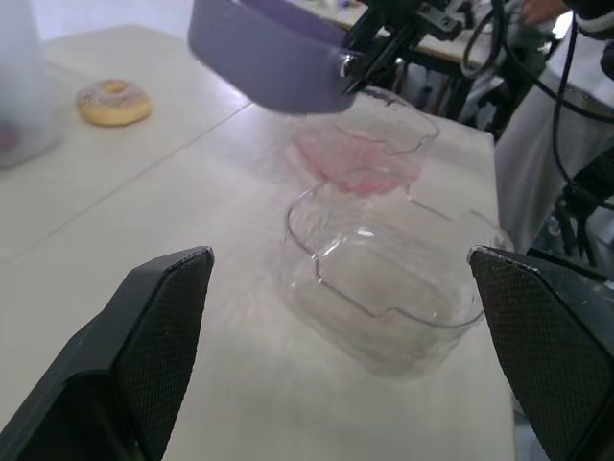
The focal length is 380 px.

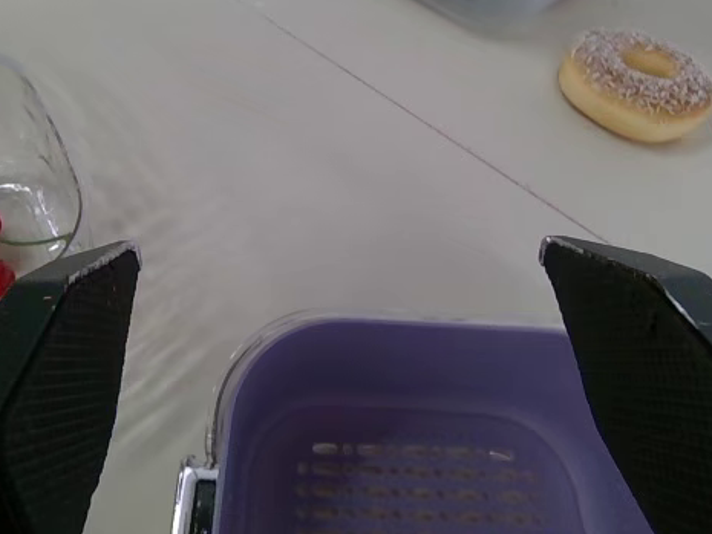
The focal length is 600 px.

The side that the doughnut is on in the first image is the left.
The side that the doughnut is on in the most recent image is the right.
